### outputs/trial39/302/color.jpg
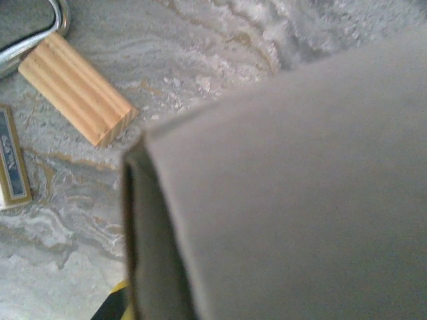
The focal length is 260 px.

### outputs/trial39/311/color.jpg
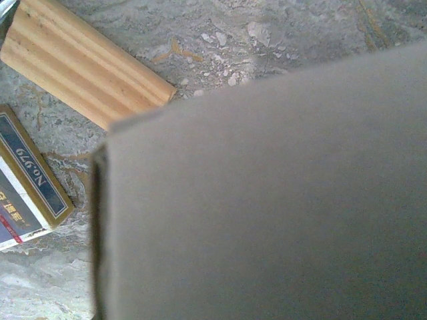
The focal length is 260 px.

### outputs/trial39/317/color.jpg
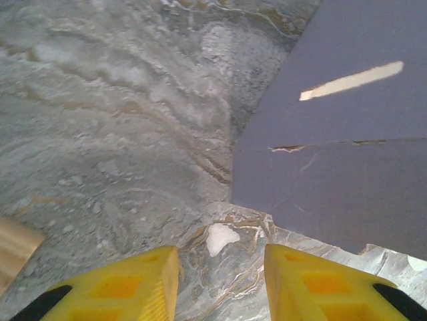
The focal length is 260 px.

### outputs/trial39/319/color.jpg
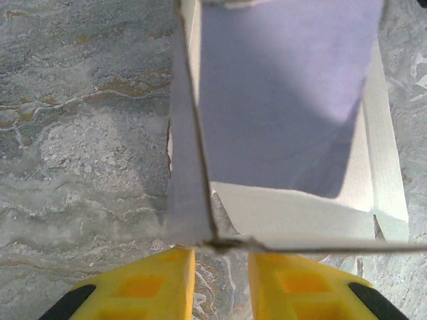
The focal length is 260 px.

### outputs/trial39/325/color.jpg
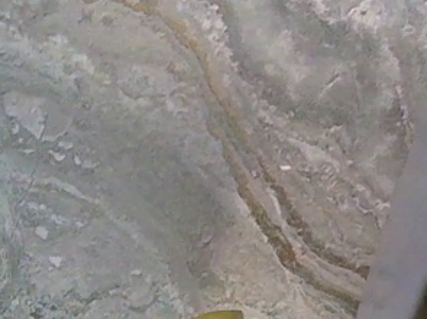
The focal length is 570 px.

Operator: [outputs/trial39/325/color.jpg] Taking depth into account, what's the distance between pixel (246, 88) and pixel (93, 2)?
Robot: 3.7 cm.
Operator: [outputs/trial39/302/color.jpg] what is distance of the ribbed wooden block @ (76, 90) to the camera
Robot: 13.8 cm.
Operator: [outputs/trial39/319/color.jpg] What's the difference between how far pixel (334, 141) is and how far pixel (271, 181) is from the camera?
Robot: 3.3 cm.
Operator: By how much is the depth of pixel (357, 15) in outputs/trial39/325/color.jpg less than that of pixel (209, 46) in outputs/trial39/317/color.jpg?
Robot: 4.7 cm.
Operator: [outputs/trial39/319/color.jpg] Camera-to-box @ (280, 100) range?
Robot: 20.3 cm.
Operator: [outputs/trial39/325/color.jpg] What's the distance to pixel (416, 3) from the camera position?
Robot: 11.3 cm.
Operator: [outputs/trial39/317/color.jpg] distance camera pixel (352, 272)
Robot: 6.8 cm.
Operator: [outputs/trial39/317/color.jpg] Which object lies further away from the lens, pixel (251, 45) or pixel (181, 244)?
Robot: Pixel (251, 45).
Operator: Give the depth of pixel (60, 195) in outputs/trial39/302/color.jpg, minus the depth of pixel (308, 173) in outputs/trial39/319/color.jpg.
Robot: -3.8 cm.
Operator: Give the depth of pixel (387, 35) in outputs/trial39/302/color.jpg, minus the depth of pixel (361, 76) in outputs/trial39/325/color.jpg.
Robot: 3.5 cm.
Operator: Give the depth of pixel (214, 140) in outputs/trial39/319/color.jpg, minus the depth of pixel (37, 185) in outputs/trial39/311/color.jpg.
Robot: 5.5 cm.
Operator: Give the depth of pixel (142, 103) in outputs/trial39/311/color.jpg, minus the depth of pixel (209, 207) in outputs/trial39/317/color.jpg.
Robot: -5.5 cm.
